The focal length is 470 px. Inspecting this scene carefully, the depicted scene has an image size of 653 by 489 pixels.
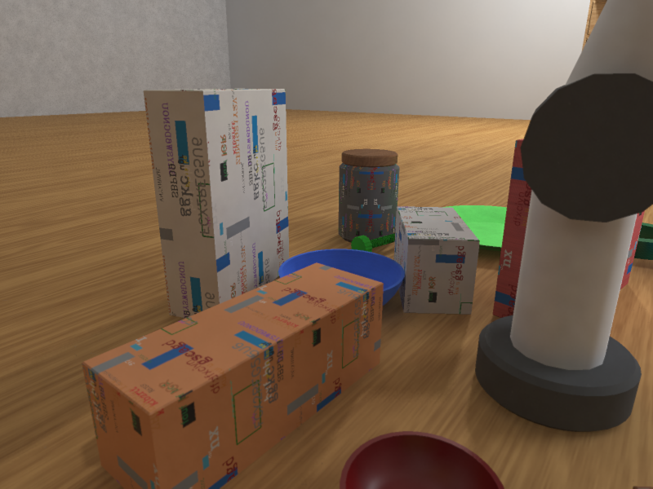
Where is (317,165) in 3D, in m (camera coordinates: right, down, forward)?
(-0.024, -0.220, 1.309)

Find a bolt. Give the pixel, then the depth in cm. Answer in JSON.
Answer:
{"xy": [370, 244], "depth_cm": 60.6}

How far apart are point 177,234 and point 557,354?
1.057ft

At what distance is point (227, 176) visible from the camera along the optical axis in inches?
16.64

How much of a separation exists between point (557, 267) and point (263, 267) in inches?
11.99

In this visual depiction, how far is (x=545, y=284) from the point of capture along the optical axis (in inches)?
12.14

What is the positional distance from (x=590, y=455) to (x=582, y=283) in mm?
106

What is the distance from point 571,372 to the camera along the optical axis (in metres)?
0.312

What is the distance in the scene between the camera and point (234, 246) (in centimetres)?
44.9

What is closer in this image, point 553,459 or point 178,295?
point 553,459

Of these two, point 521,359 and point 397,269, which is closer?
point 521,359

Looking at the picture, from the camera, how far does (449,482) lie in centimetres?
26.1

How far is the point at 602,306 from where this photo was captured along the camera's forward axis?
30.0 cm

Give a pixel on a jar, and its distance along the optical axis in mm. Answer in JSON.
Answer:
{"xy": [367, 193], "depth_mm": 636}

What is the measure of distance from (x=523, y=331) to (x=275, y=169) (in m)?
0.304

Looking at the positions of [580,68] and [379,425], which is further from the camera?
[379,425]

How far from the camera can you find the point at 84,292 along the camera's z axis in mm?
512

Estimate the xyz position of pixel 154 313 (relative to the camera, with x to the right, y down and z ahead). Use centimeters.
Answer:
(-17.0, 6.8, 46.5)

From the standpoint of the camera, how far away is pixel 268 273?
52.7 cm

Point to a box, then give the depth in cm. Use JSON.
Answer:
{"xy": [231, 379], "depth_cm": 25.2}
